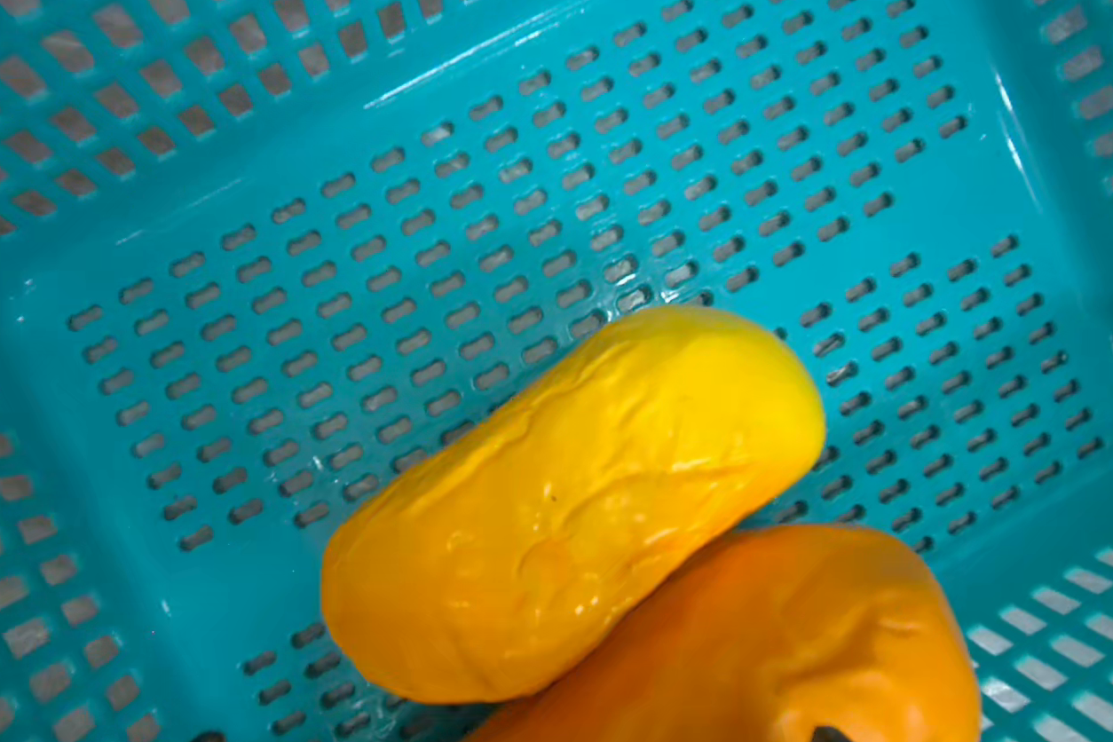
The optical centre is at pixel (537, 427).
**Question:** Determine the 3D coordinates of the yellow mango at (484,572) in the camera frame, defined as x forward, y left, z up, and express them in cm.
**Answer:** [11.9, 0.8, -2.8]

